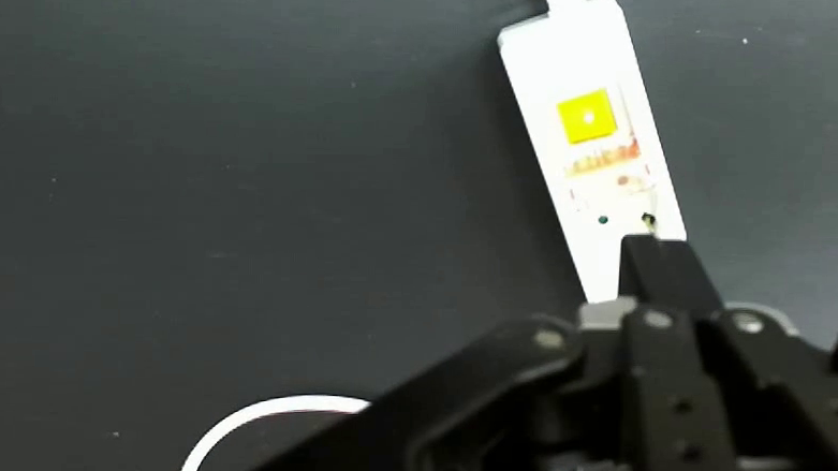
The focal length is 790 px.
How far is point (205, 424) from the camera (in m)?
0.407
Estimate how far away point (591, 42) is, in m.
0.304
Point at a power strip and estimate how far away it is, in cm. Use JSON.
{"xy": [586, 199], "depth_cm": 32.8}
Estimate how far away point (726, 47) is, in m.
0.347
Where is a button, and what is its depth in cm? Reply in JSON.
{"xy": [586, 117], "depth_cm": 31.6}
